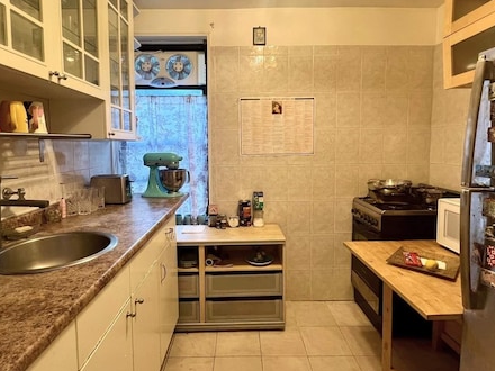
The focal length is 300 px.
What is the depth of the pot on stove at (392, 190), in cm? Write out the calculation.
Endpoints: (367, 189), (411, 189)
Actual span ≈ 33.6 cm
Apparent span = 411 − 367 = 44 px
Distance from the camera = focal length × actual span / apparent span = 300 × 33.6 / 44 = 229.1 cm
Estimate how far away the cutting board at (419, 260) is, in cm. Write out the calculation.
Endpoints: (390, 255), (458, 273)
Actual span ≈ 38.6 cm
Apparent span = √((458 − 390)² + (273 − 255)²) = 70 px
Distance from the camera = focal length × actual span / apparent span = 300 × 38.6 / 70 = 165.4 cm
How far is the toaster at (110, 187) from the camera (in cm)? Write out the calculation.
Endpoints: (90, 185), (131, 185)
Actual span ≈ 27.7 cm
Apparent span = 131 − 90 = 41 px
Distance from the camera = focal length × actual span / apparent span = 300 × 27.7 / 41 = 202.7 cm
